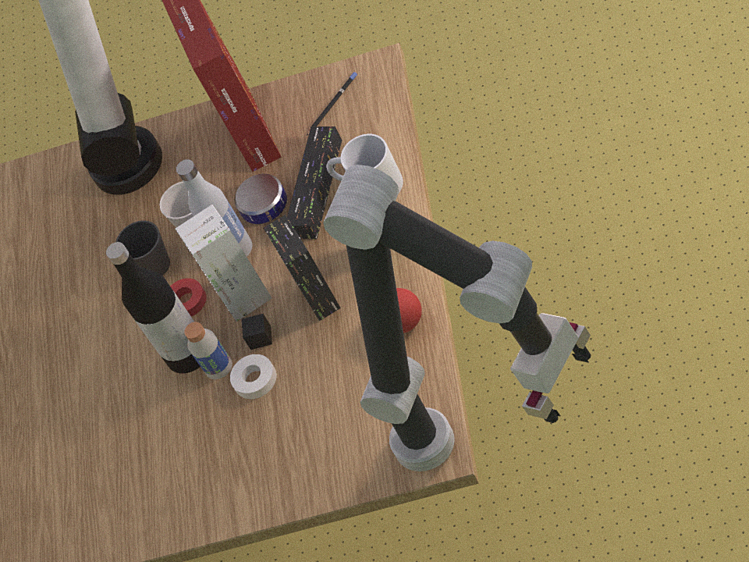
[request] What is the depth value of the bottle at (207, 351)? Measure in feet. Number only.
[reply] 10.8
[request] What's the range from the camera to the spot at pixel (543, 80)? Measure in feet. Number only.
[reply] 14.4
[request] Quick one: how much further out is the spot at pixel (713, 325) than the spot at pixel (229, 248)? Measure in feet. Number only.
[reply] 2.1
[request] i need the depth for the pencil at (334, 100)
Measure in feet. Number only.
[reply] 11.8
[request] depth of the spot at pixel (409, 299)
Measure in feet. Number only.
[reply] 10.7
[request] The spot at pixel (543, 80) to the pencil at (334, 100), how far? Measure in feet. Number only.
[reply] 2.9
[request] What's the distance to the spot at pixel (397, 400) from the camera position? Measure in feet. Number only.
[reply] 9.8
